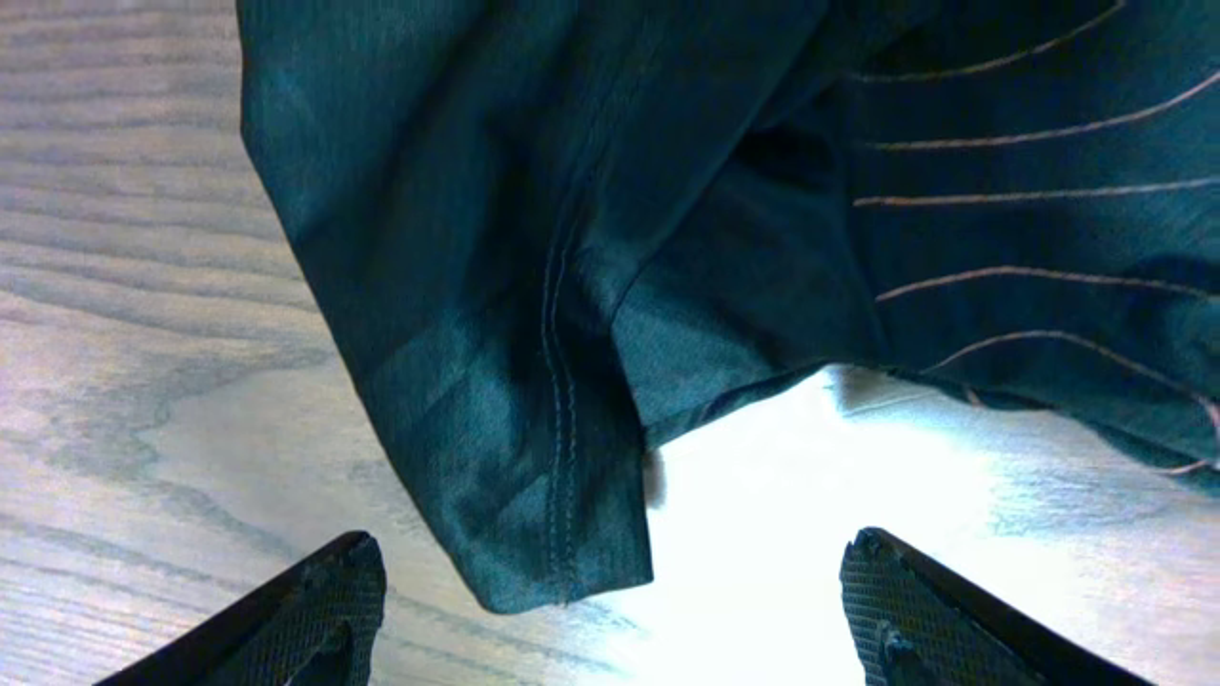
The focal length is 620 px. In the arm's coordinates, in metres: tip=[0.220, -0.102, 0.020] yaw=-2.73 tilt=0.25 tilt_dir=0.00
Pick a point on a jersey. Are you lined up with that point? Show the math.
Jersey: pixel (553, 382)
Where the gripper would land: (621, 527)
Offset right in the image ≈ -0.011 m
Offset up in the image ≈ 0.024 m
Image right, in the arm's axes = (cos(yaw), sin(yaw)) = (cos(-2.73), sin(-2.73)) = (-0.916, -0.400)
Image up, in the arm's axes = (-sin(yaw), cos(yaw)) = (0.400, -0.916)
Move = offset right * image right + offset up * image up = -0.011 * (-0.916, -0.400) + 0.024 * (0.400, -0.916) = (0.020, -0.018) m
New position = tip + move = (0.220, -0.102) + (0.020, -0.018) = (0.240, -0.120) m
Distance to move = sqrt(0.020^2 + (-0.018)^2) = 0.027 m
Lined up (within 0.02 m)? 0.027 >= 0.02, so no
